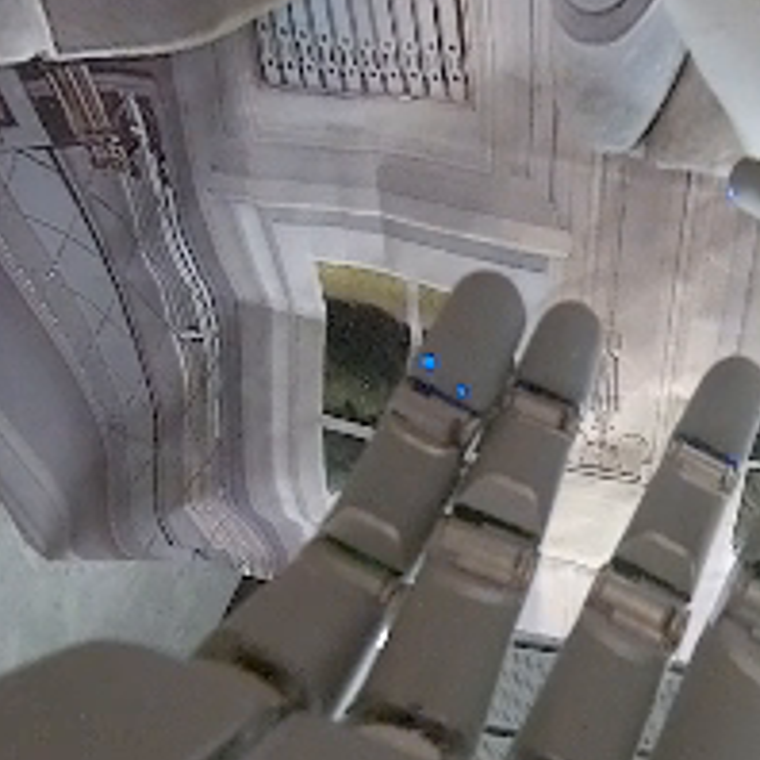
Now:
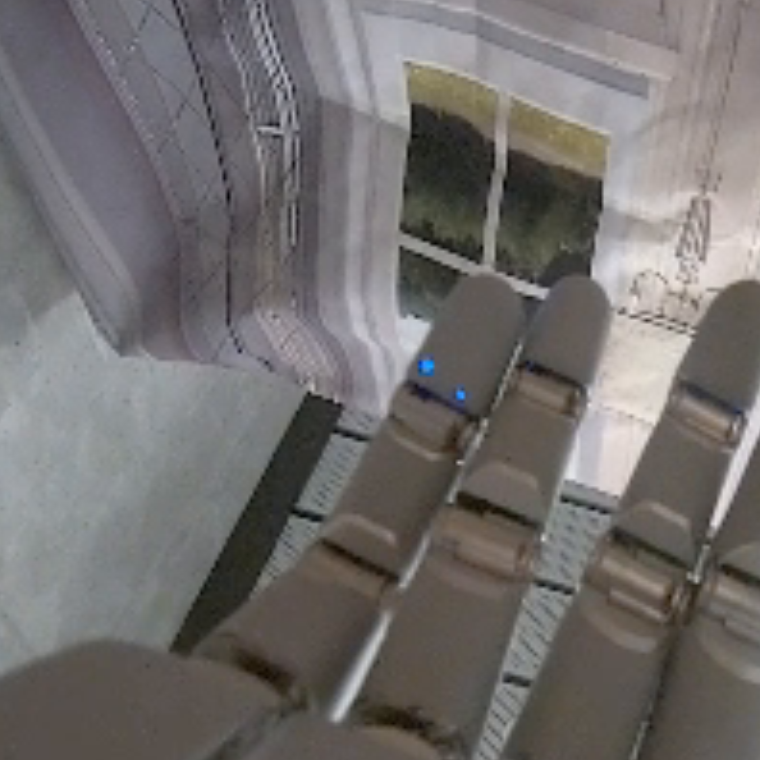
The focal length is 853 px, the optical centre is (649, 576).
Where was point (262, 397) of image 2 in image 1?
[197, 584]
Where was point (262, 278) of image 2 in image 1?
[190, 471]
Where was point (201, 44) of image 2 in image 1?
[120, 265]
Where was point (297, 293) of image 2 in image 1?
[225, 482]
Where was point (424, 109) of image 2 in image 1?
[338, 302]
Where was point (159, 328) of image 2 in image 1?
[87, 531]
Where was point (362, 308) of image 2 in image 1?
[292, 491]
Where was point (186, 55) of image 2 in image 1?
[105, 276]
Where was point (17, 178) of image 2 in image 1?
out of view
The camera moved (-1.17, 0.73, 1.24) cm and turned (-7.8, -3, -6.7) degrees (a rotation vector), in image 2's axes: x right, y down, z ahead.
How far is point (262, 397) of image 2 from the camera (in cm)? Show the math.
In image 1: (197, 584)
Lens distortion: small, but non-square pixels can throw off triangulation
Depth by eye ≈ 151.8 cm
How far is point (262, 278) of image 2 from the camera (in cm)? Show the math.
In image 1: (190, 471)
Lens distortion: small, but non-square pixels can throw off triangulation
Depth by eye ≈ 77.3 cm
